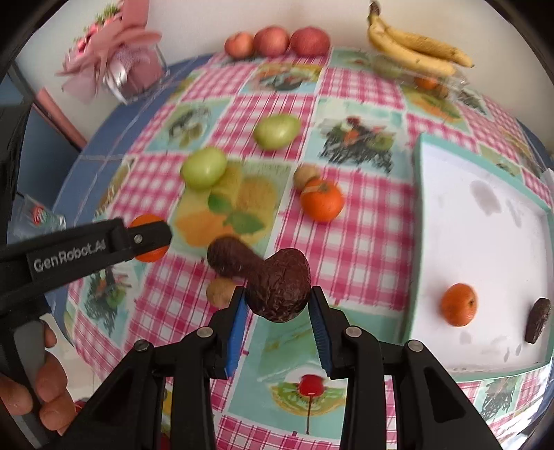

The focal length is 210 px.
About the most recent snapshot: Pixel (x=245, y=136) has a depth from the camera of 23.4 cm.
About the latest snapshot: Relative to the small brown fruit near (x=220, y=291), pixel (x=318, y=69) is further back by 11.9 cm.
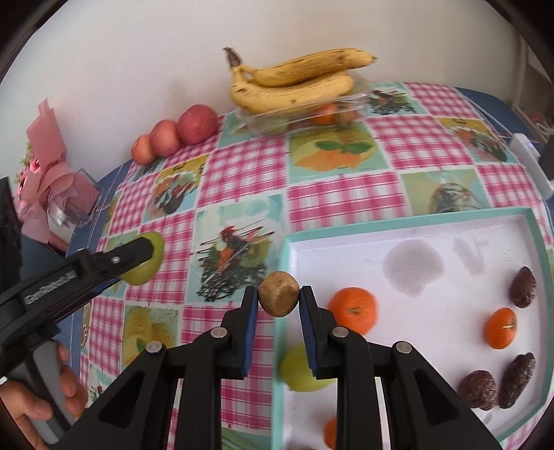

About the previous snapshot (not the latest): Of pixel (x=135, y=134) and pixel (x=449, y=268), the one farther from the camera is pixel (x=135, y=134).
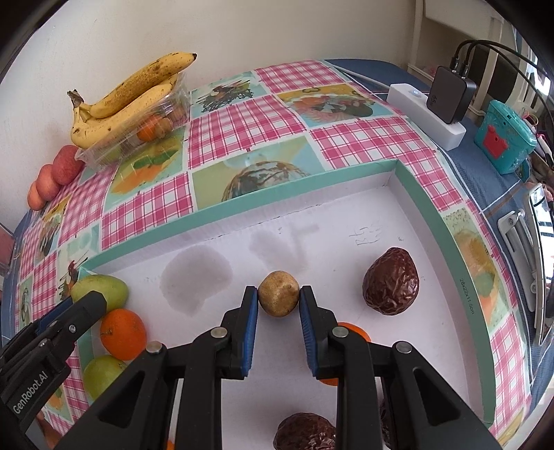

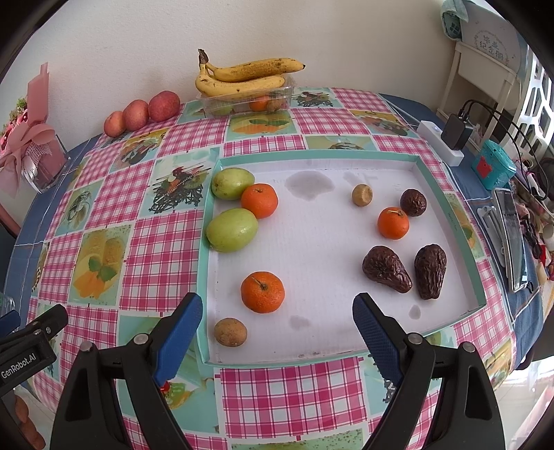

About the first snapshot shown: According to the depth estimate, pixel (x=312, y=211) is 16.5 cm from the camera.
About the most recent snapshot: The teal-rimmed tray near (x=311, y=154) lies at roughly 25.4 cm from the camera.
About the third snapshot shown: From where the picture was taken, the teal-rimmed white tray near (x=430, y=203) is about 11.8 cm away.
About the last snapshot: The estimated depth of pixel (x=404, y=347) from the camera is 6.2 cm.
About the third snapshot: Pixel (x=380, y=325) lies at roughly 11.6 cm from the camera.
